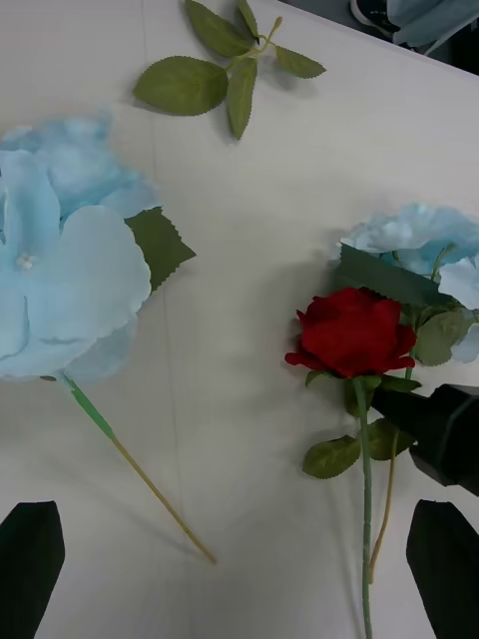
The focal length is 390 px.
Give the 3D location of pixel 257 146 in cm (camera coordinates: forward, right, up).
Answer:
(30.7, 1.6, 13.7)

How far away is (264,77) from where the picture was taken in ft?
1.036

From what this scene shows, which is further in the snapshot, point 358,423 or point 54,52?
point 358,423

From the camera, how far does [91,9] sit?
25.7cm

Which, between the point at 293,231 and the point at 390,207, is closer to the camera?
the point at 293,231

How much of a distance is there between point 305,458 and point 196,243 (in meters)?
0.181

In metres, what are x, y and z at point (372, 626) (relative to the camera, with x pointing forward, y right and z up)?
(0.323, 0.113, -0.256)

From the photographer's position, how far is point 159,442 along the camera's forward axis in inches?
10.04

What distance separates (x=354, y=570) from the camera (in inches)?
12.53

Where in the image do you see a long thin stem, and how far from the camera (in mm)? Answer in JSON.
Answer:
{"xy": [149, 481], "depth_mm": 250}

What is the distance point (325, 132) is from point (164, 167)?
0.513ft

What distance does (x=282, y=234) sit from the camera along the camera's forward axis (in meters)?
0.311

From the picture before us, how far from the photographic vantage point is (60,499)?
227 millimetres

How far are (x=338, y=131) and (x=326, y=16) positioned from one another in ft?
4.490

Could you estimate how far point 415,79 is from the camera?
1.317 ft

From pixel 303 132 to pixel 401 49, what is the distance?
0.175 meters

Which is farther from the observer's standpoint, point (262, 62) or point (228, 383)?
point (262, 62)

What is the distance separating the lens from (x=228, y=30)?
0.294 m
